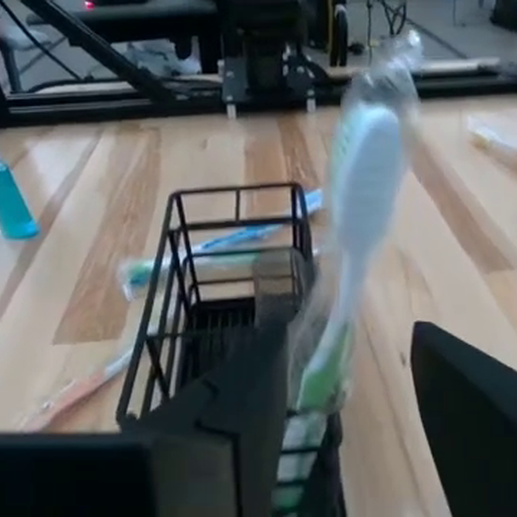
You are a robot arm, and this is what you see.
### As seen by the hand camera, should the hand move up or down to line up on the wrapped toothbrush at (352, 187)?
up

